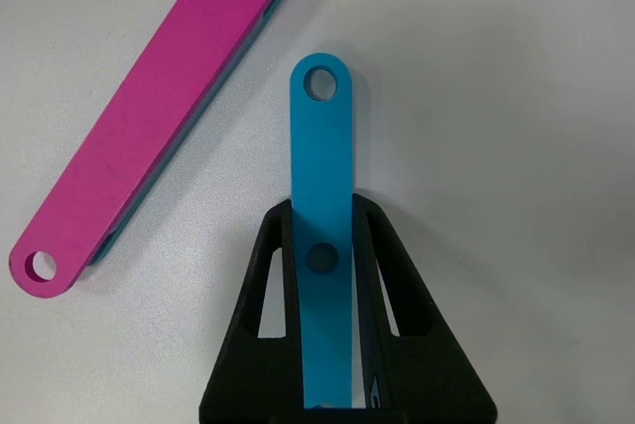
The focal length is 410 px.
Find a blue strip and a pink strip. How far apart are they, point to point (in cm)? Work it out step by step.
Blue strip: at (321, 119), depth ≈ 11.6 cm
Pink strip: at (204, 29), depth ≈ 10.9 cm
Gap in the image plane ≈ 3.9 cm
Depth gap = 11.6 − 10.9 = 0.7 cm
Total distance = √(gap in the image plane² + depth gap²) = √(3.9² + 0.7²) = 4.0 cm
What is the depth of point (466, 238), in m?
0.13
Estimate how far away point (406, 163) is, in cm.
12.6
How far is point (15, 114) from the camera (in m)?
0.12
